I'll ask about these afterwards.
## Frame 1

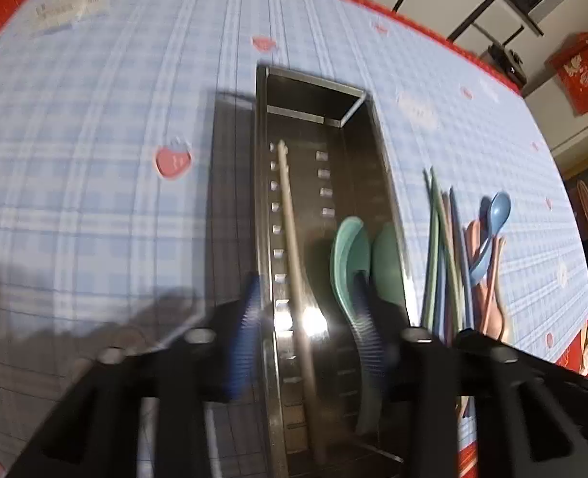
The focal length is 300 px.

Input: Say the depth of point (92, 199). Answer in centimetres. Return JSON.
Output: {"result_cm": 15.3}
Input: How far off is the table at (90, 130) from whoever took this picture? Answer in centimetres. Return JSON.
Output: {"result_cm": 16.1}
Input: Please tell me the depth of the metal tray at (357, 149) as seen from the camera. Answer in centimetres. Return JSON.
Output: {"result_cm": 22.0}
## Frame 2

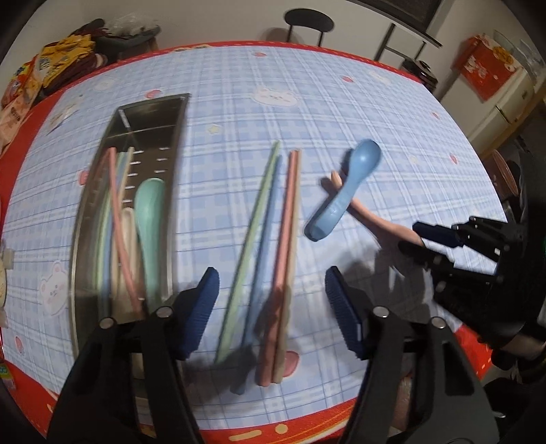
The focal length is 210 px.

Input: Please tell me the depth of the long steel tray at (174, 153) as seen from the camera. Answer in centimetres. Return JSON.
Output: {"result_cm": 15.5}
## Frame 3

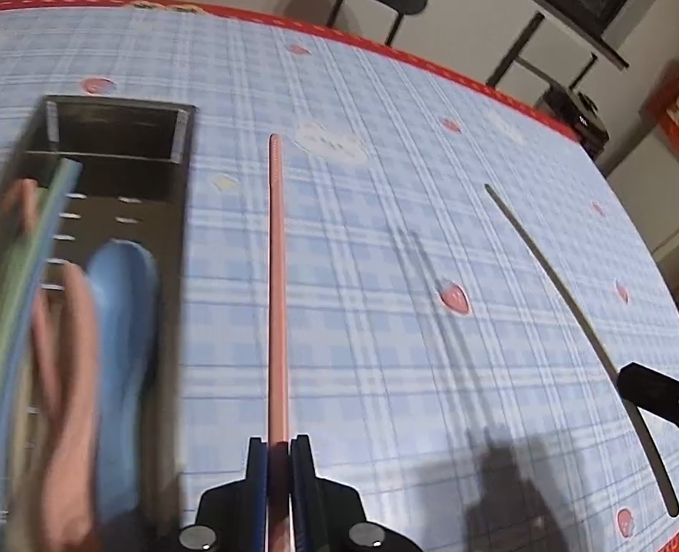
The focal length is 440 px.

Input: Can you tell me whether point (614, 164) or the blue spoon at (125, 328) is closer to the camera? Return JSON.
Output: {"result": "blue spoon at (125, 328)"}
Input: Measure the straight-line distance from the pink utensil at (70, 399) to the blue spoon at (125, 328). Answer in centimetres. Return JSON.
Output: {"result_cm": 4.1}
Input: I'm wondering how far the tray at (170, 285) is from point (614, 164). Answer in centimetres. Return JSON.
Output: {"result_cm": 236.3}
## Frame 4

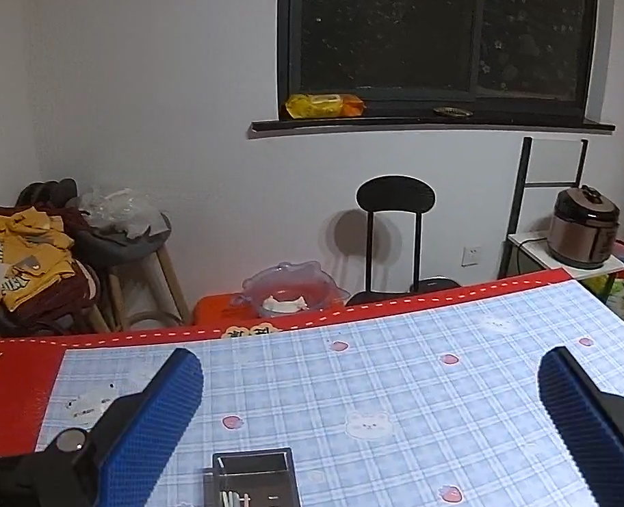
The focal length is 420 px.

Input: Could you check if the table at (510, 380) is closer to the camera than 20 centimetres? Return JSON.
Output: {"result": false}
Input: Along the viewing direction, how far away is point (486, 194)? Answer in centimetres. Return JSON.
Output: {"result_cm": 157.4}
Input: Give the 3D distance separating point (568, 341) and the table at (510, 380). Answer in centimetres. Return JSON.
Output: {"result_cm": 16.6}
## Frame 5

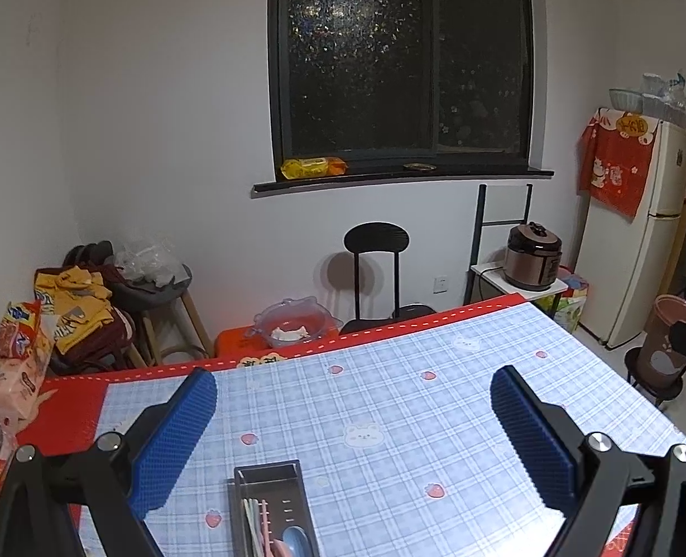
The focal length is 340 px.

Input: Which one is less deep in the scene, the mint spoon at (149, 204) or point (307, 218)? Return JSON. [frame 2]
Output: {"result": "mint spoon at (149, 204)"}
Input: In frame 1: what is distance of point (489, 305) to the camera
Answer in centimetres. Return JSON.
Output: {"result_cm": 23.1}
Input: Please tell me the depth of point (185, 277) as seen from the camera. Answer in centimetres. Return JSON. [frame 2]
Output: {"result_cm": 15.6}
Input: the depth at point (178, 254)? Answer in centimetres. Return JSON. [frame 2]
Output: {"result_cm": 16.2}
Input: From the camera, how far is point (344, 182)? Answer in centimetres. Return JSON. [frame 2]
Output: {"result_cm": 21.7}
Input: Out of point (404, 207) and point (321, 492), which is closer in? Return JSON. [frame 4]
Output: {"result": "point (321, 492)"}
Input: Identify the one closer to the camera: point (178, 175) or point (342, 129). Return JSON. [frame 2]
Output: {"result": "point (178, 175)"}
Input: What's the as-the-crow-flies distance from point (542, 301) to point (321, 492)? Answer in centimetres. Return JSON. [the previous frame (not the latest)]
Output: {"result_cm": 57.9}
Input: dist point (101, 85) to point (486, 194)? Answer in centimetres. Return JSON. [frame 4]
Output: {"result_cm": 146.6}
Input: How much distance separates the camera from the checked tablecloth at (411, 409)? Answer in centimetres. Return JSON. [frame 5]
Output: {"result_cm": 56.3}
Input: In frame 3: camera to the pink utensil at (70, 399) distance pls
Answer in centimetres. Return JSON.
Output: {"result_cm": 13.2}
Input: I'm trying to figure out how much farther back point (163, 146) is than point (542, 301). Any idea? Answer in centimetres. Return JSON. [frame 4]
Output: {"result_cm": 51.5}
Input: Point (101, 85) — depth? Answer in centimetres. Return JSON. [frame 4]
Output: {"result_cm": 113.4}
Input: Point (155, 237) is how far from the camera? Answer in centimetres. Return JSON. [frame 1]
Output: {"result_cm": 16.4}
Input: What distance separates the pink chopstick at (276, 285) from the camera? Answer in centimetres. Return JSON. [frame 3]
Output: {"result_cm": 16.5}
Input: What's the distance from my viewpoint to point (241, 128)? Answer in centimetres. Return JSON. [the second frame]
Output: {"result_cm": 22.8}
